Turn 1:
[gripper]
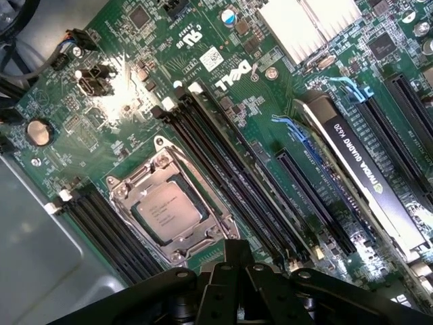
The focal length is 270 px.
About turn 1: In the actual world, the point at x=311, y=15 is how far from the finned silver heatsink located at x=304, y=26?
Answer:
approximately 7 mm
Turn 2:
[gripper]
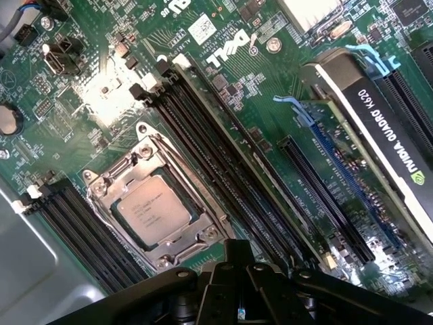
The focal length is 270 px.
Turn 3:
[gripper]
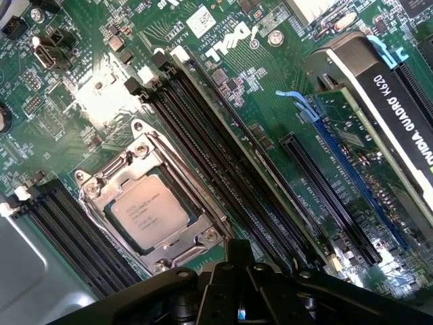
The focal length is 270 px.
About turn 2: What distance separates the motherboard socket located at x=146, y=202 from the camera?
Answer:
approximately 177 mm
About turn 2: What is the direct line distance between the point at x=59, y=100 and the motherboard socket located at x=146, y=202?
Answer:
approximately 92 mm
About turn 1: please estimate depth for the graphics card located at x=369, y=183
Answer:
approximately 116 mm
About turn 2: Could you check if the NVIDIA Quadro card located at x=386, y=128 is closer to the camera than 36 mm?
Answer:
no
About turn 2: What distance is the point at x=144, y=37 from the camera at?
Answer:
approximately 159 mm
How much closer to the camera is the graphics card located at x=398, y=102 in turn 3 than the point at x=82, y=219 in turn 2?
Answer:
120 mm
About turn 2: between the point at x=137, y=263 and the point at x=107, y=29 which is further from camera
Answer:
the point at x=137, y=263
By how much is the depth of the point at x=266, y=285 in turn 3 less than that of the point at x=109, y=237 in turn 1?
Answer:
141 mm
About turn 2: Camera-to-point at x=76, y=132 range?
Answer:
approximately 183 mm
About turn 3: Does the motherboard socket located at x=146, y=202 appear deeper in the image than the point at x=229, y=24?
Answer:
yes
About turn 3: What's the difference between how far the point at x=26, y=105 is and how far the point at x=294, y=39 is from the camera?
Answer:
approximately 35 mm
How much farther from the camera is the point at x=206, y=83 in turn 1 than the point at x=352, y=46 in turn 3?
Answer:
108 mm
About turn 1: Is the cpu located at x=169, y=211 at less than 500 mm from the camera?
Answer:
yes
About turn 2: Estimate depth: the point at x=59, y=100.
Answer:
approximately 180 mm
